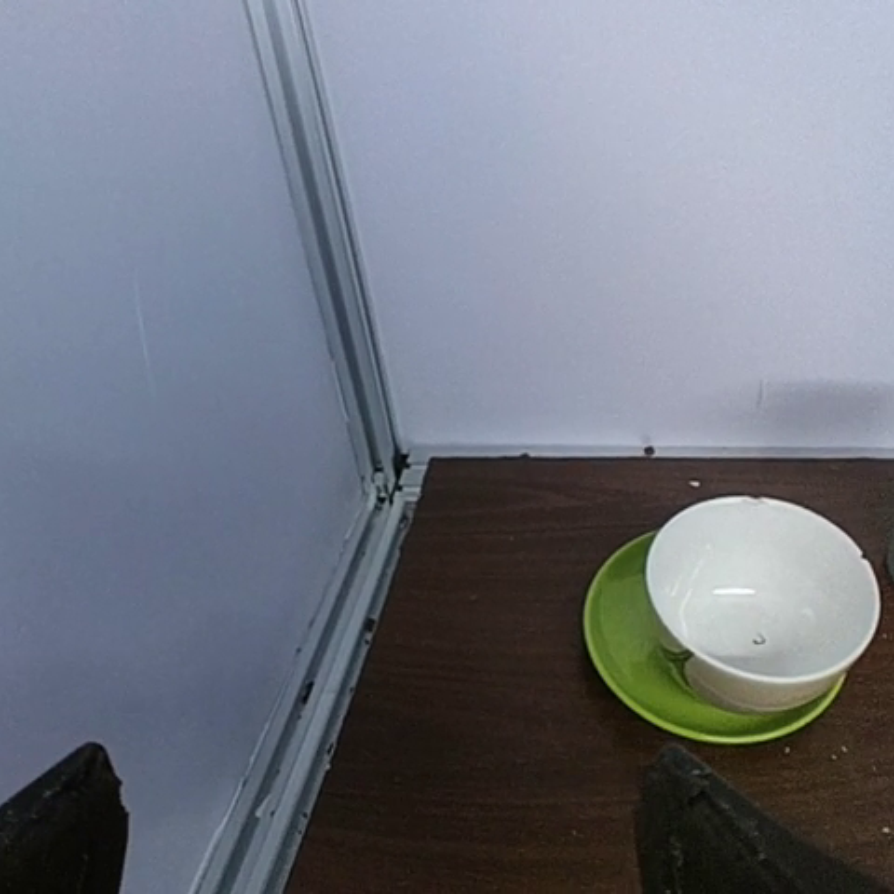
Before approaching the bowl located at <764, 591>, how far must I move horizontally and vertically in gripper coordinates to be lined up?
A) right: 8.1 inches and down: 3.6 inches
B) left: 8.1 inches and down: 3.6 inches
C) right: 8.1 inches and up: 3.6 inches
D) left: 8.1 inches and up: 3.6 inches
A

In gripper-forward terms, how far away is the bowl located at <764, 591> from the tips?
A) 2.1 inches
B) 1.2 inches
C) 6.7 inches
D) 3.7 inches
C

